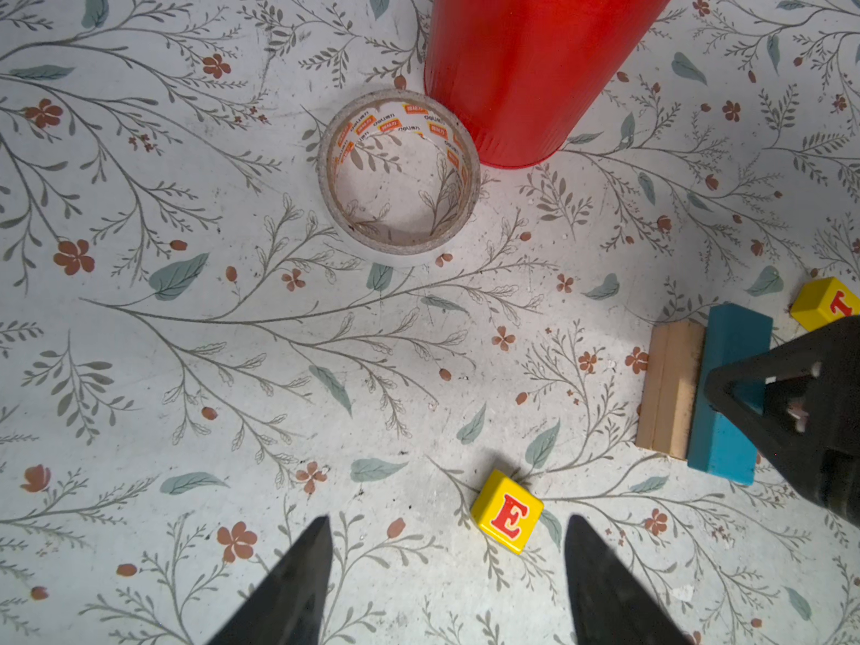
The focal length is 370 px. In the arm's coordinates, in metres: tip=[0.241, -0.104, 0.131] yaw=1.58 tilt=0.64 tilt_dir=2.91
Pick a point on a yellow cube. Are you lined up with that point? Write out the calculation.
Yellow cube: at (507, 510)
Where the gripper would land if it went straight down: (407, 455)
Offset right in the picture ~ 0.053 m
Offset up in the picture ~ -0.025 m
Picture right, in the arm's axes = (cos(yaw), sin(yaw)) = (cos(1.58), sin(1.58)) = (-0.009, 1.000)
Picture up, in the arm's axes = (-sin(yaw), cos(yaw)) = (-1.000, -0.009)
Move = offset right * picture right + offset up * picture up = 0.053 * (-0.009, 1.000) + (-0.025) * (-1.000, -0.009) = (0.025, 0.053) m
Target = tip + move = (0.241, -0.104) + (0.025, 0.053) = (0.266, -0.051) m
Distance to move = sqrt(0.025**2 + 0.053**2) = 0.059 m
Lined up (within 0.02 m)? 0.059 >= 0.02, so no
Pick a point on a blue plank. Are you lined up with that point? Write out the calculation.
Blue plank: at (722, 454)
Where the gripper would land if it went straight down: (407, 455)
Offset right in the picture ~ 0.165 m
Offset up in the picture ~ 0.002 m
Picture right, in the arm's axes = (cos(yaw), sin(yaw)) = (cos(1.58), sin(1.58)) = (-0.009, 1.000)
Picture up, in the arm's axes = (-sin(yaw), cos(yaw)) = (-1.000, -0.009)
Move = offset right * picture right + offset up * picture up = 0.165 * (-0.009, 1.000) + 0.002 * (-1.000, -0.009) = (-0.003, 0.165) m
Target = tip + move = (0.241, -0.104) + (-0.003, 0.165) = (0.238, 0.061) m
Distance to move = sqrt((-0.003)**2 + 0.165**2) = 0.165 m
Lined up (within 0.02 m)? 0.165 >= 0.02, so no
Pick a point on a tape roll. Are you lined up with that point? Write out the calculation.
Tape roll: at (398, 162)
Where the gripper would land if it went straight down: (407, 455)
Offset right in the picture ~ -0.008 m
Offset up in the picture ~ 0.167 m
Picture right, in the arm's axes = (cos(yaw), sin(yaw)) = (cos(1.58), sin(1.58)) = (-0.009, 1.000)
Picture up, in the arm's axes = (-sin(yaw), cos(yaw)) = (-1.000, -0.009)
Move = offset right * picture right + offset up * picture up = -0.008 * (-0.009, 1.000) + 0.167 * (-1.000, -0.009) = (-0.167, -0.010) m
Target = tip + move = (0.241, -0.104) + (-0.167, -0.010) = (0.074, -0.114) m
Distance to move = sqrt((-0.167)**2 + (-0.010)**2) = 0.167 m
Lined up (within 0.02 m)? 0.167 >= 0.02, so no
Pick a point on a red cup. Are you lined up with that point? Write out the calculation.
Red cup: at (521, 62)
Where the gripper would land if it went straight down: (407, 455)
Offset right in the picture ~ 0.043 m
Offset up in the picture ~ 0.171 m
Picture right, in the arm's axes = (cos(yaw), sin(yaw)) = (cos(1.58), sin(1.58)) = (-0.009, 1.000)
Picture up, in the arm's axes = (-sin(yaw), cos(yaw)) = (-1.000, -0.009)
Move = offset right * picture right + offset up * picture up = 0.043 * (-0.009, 1.000) + 0.171 * (-1.000, -0.009) = (-0.171, 0.041) m
Target = tip + move = (0.241, -0.104) + (-0.171, 0.041) = (0.070, -0.063) m
Distance to move = sqrt((-0.171)**2 + 0.041**2) = 0.176 m
Lined up (within 0.02 m)? 0.176 >= 0.02, so no
